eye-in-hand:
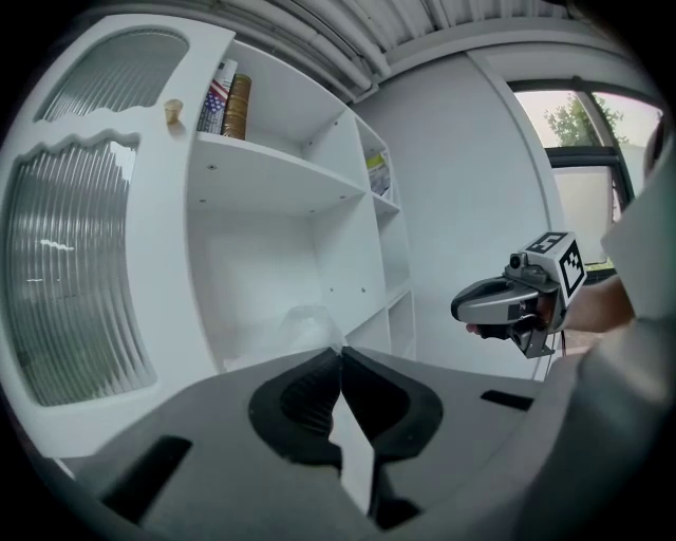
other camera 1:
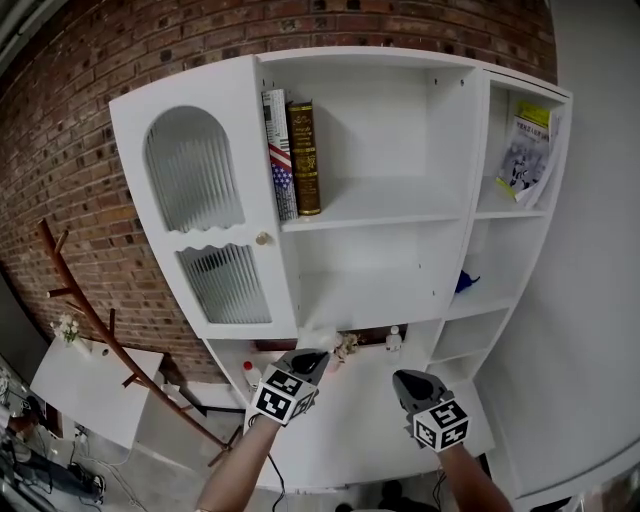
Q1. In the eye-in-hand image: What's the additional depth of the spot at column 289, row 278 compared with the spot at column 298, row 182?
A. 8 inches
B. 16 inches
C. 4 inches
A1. A

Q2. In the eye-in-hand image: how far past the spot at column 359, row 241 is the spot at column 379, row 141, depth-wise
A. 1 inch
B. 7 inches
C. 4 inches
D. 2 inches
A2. C

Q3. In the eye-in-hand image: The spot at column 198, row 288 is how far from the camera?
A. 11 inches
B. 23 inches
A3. A

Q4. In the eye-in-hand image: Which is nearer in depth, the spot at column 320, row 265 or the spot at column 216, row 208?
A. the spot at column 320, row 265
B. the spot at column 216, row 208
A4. B

